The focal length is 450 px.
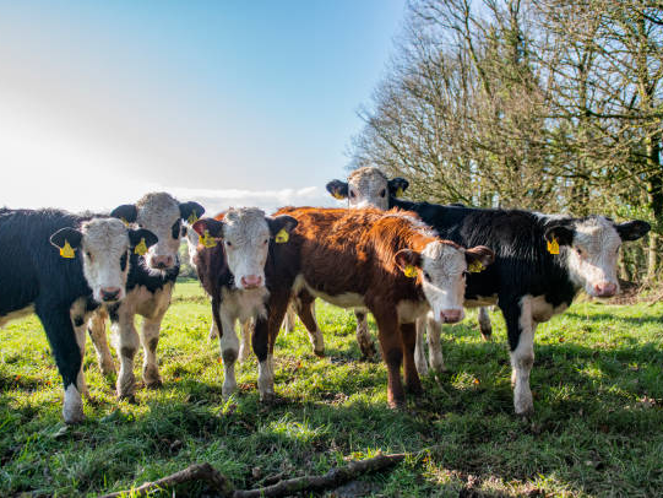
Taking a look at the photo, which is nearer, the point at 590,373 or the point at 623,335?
the point at 590,373

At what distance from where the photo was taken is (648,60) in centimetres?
935

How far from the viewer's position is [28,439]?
12.7ft

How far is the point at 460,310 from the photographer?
4.39 metres

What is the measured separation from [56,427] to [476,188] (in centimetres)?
1426

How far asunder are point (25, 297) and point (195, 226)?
2090 millimetres

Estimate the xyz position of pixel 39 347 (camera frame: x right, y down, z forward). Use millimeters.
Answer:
(-4995, 1690, 7501)

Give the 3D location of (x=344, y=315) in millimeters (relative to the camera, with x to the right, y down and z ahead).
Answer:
(280, 1408, 9436)

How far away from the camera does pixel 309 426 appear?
14.0 ft

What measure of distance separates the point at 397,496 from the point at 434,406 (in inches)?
71.7

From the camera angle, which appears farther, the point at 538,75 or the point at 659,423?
the point at 538,75

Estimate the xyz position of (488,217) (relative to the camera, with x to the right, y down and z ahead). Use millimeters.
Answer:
(1967, -392, 5683)

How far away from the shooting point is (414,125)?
17.7 metres

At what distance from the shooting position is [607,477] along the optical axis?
350cm

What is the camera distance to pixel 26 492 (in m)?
3.11

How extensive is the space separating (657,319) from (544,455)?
25.5ft

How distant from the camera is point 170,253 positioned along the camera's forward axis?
562 centimetres

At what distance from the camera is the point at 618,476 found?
352 centimetres

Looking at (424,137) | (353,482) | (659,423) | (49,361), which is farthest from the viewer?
(424,137)

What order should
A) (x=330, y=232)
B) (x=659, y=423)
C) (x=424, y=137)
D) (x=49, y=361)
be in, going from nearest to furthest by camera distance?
(x=659, y=423) < (x=330, y=232) < (x=49, y=361) < (x=424, y=137)

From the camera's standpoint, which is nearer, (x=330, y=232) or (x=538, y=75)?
(x=330, y=232)

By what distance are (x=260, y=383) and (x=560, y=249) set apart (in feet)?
12.0

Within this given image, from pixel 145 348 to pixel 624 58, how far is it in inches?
438
